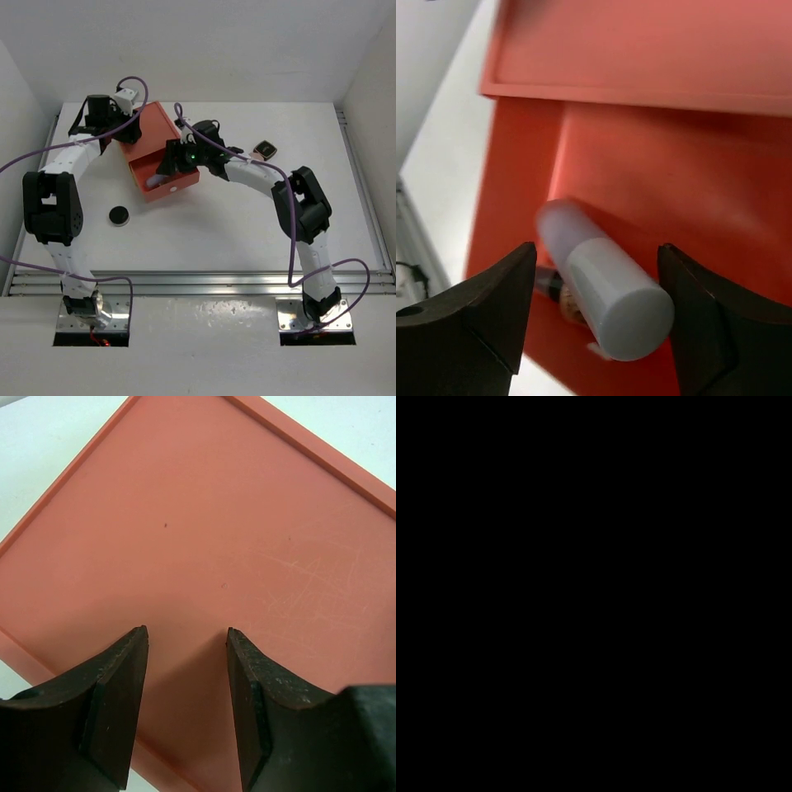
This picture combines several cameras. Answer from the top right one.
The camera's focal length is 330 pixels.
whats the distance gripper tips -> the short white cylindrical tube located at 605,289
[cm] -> about 4.2 cm
